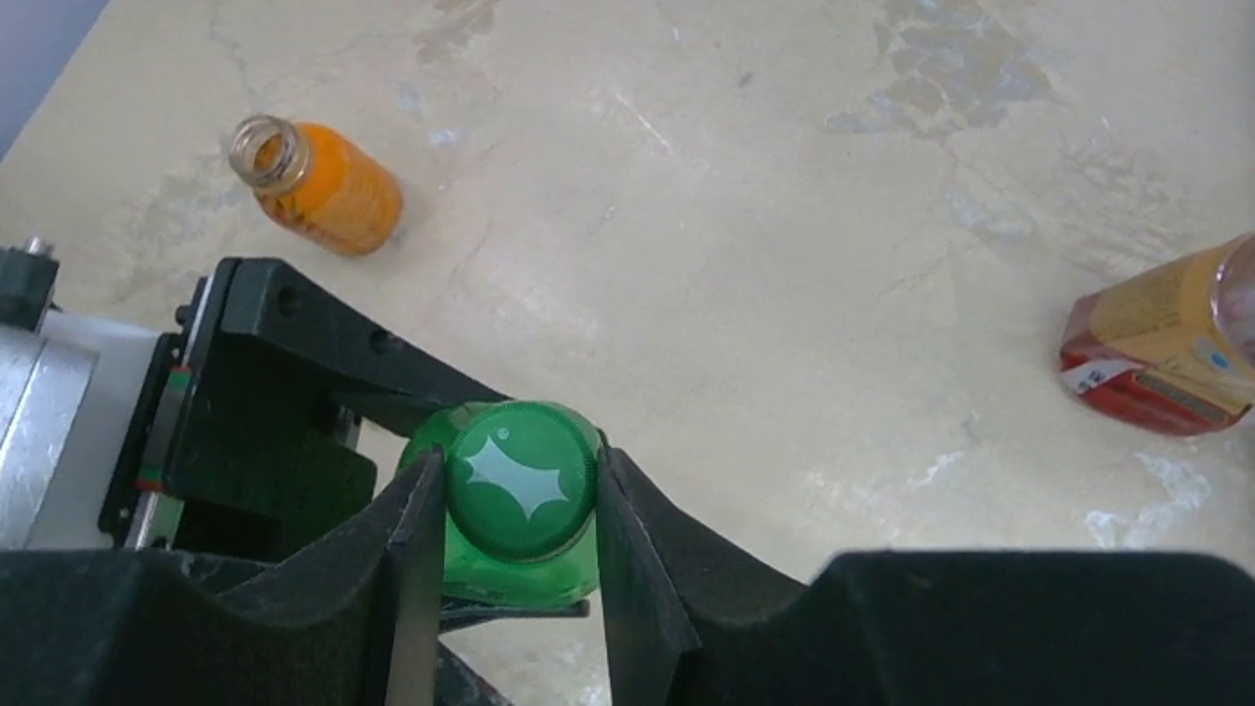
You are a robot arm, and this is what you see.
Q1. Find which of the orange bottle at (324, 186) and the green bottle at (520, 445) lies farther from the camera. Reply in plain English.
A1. Measured from the camera, the farther of the orange bottle at (324, 186) and the green bottle at (520, 445) is the orange bottle.

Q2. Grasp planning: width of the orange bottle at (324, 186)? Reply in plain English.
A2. The real-world width of the orange bottle at (324, 186) is close to 0.058 m.

